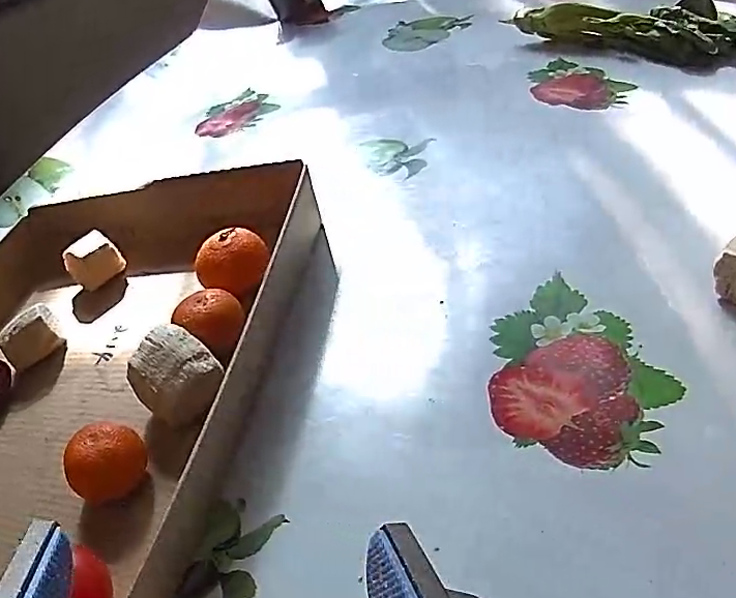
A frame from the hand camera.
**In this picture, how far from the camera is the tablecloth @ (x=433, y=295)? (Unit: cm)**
About 27.9 cm

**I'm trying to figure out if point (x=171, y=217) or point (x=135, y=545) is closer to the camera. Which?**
Point (x=135, y=545)

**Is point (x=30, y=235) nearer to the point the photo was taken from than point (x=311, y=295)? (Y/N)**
N

